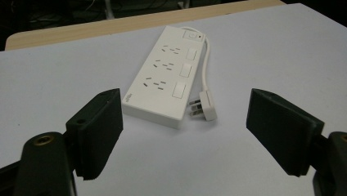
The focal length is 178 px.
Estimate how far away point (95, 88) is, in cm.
28.3
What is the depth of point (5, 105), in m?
0.249
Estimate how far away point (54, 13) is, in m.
1.532
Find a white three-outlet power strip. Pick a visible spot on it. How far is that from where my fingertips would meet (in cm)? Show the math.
Where the fingertips would meet: pixel (189, 101), depth ≈ 11.2 cm
White three-outlet power strip: pixel (164, 77), depth ≈ 27.6 cm
Ahead = object depth − fingertip depth = 27.6 − 11.2 = 16.4 cm
Right of the fingertips ≈ -2.5 cm
Down from the fingertips ≈ -3.5 cm
Straight-line distance = √(ahead² + right² + down²) = √(16.4² + (-2.5)² + (-3.5)²) = 17.0 cm
